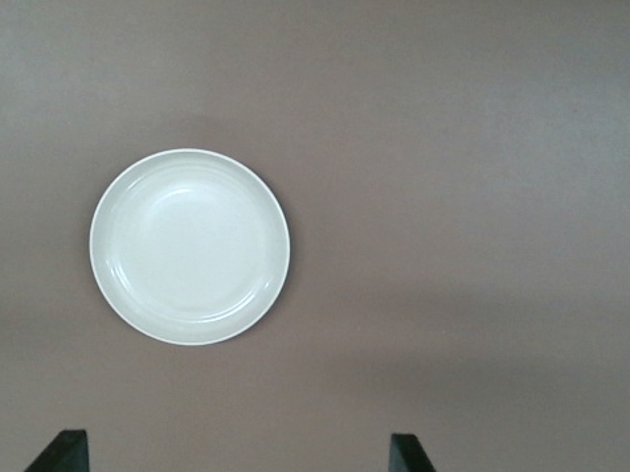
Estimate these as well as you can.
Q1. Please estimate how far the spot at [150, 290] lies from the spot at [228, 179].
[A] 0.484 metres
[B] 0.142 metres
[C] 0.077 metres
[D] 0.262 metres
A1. B

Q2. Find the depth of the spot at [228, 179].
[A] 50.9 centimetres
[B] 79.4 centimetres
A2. A

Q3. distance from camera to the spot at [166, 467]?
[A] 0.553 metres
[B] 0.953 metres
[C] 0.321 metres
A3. A

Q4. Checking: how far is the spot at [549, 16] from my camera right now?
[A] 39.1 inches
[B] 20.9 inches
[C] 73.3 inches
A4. B

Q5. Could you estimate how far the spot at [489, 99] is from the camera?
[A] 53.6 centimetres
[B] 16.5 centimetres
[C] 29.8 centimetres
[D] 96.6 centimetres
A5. A

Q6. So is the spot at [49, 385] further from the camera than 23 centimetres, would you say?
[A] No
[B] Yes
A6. B

